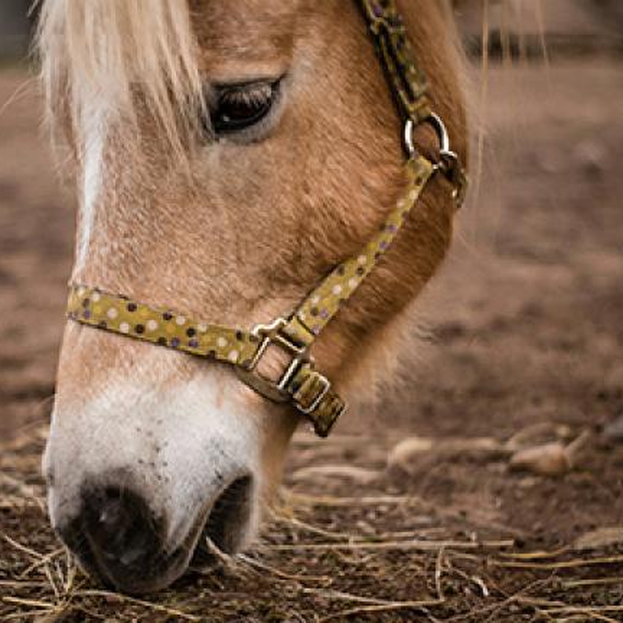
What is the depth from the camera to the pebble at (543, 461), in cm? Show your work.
Edge pixels: (508, 459), (572, 459)
Actual size parallel to the image plane: about 18.0 cm
Size in pixels = 572 - 508 = 64 px
Focal length: about 990 px
Depth = focal length * actual size / size in pixels = 990 * 18.0 / 64 = 278.4 cm
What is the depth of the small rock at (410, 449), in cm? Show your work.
Edge pixels: (385, 463), (434, 441)
Actual size parallel to the image plane: about 16.1 cm
Size in pixels = sqrt((434 - 385)^2 + (463 - 441)^2) = 54 px
Depth = focal length * actual size / size in pixels = 990 * 16.1 / 54 = 295.2 cm
